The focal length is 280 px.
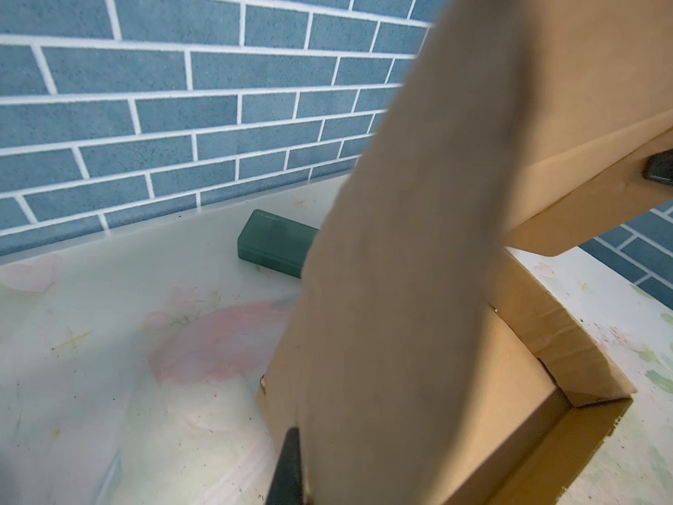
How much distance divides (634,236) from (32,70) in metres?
0.923

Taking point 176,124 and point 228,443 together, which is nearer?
point 228,443

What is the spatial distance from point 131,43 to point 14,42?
85 millimetres

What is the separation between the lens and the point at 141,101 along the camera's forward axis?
0.959 feet

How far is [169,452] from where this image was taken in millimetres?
199

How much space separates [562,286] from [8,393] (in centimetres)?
70.8

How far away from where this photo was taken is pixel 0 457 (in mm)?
164

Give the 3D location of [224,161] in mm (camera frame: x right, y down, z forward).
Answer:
(-166, -123, 407)

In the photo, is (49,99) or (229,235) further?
(229,235)

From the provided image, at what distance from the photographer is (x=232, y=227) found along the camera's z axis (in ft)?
1.254

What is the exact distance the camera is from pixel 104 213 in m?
0.332

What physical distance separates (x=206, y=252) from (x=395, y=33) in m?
0.427

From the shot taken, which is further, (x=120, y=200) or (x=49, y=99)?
(x=120, y=200)

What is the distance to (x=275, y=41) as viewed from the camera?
1.167 feet

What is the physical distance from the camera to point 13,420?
0.179m

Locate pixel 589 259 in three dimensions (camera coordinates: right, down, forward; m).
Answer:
(0.475, 0.015, 0.605)

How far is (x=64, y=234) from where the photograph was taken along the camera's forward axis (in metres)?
0.313

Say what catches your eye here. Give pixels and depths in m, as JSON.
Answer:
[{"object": "dark green flat block", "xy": [276, 240], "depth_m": 0.352}]
